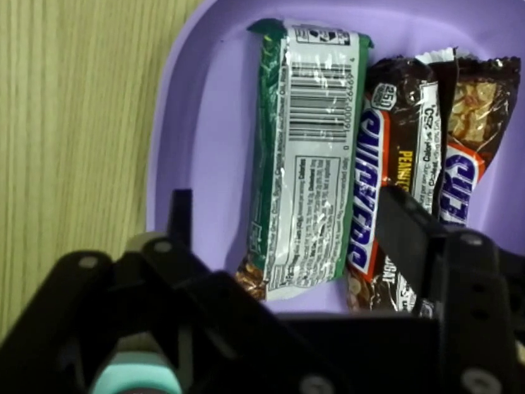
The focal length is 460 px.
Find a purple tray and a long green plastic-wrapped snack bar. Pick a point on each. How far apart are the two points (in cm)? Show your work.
Purple tray: pixel (426, 6), depth: about 20.3 cm
Long green plastic-wrapped snack bar: pixel (313, 55), depth: about 18.7 cm
Difference in the image plane: about 5.9 cm
Depth difference = 20.3 - 18.7 = 1.6 cm
Distance = sqrt(difference in the image plane^2 + depth difference^2) = sqrt(5.9^2 + 1.6^2) = 6.1 cm
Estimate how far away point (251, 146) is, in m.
0.217
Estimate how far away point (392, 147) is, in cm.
19.7
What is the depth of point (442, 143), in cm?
19.2
